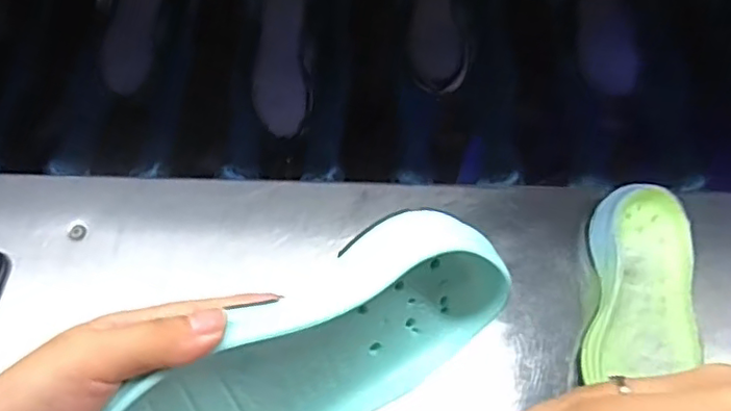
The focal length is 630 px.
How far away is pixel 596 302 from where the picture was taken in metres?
0.600

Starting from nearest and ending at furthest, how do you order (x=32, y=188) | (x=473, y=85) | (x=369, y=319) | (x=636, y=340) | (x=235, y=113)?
(x=369, y=319) → (x=636, y=340) → (x=32, y=188) → (x=235, y=113) → (x=473, y=85)

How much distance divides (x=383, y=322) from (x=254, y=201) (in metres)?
0.343

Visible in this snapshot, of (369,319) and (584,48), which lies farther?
(584,48)

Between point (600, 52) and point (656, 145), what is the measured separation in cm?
12.2

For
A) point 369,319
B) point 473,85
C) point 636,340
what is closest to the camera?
point 369,319

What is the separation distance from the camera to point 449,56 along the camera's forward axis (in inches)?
28.62

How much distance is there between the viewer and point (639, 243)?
0.610 metres

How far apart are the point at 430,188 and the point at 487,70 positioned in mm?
226

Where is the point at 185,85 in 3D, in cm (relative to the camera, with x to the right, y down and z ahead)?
(-20.8, -13.8, 70.5)

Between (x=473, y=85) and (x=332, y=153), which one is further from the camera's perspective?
(x=473, y=85)

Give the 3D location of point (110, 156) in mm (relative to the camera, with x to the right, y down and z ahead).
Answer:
(-286, -55, 679)

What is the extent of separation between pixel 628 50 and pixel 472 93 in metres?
0.178

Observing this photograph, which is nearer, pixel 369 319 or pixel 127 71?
pixel 369 319

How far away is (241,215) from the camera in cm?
60.2

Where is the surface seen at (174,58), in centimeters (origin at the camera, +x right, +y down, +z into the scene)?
(-22.7, -17.4, 71.9)

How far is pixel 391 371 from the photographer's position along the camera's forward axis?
0.997 ft

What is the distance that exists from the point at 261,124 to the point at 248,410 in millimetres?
465

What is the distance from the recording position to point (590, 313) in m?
0.595

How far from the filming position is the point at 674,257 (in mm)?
594

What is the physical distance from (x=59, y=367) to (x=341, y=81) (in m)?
0.545

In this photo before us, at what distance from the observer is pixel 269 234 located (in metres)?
0.594

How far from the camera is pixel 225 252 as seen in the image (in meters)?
0.585
